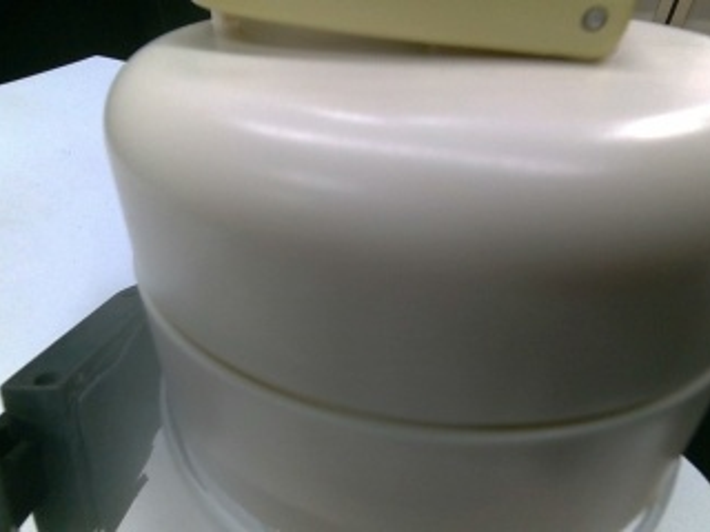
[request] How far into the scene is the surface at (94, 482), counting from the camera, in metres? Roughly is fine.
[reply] 0.06
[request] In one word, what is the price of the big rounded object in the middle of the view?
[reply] Unknown
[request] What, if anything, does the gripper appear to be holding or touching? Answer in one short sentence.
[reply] It appears to be touching or gripping the large, rounded off-white container.
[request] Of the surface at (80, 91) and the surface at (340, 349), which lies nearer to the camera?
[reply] surface at (340, 349)
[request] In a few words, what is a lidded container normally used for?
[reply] Storing things
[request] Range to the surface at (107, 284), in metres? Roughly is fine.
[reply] 0.20
